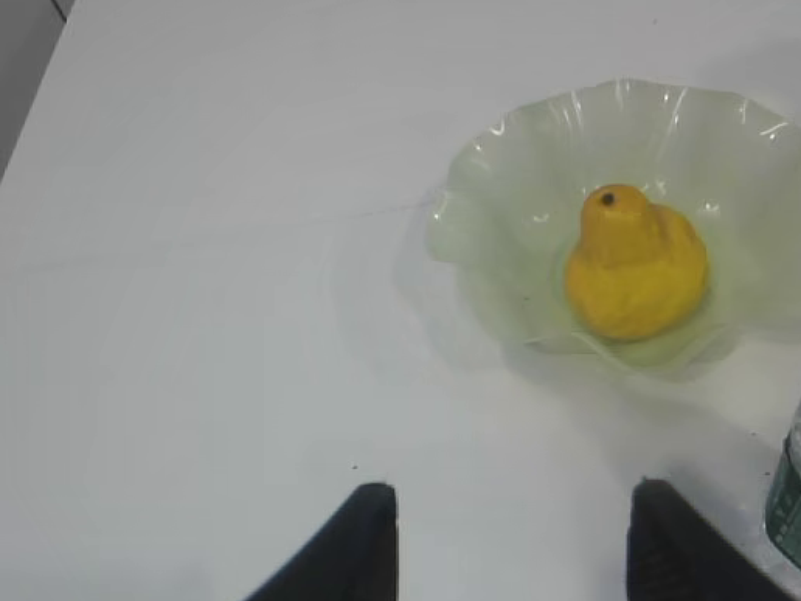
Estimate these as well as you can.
**Question:** Say the move that gets the fingers lined up with the ruffled green plate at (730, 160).
1: left 0.13 m; up 0.01 m
2: right 0.13 m; up 0.01 m
**Answer:** 2

**Question:** What's the lateral misalignment of the yellow pear relative to the jaws?
1: right 0.06 m
2: left 0.06 m
**Answer:** 1

**Question:** Along the approach direction, how far is the ruffled green plate past the fingertips?
1: 0.60 m
2: 0.36 m
**Answer:** 2

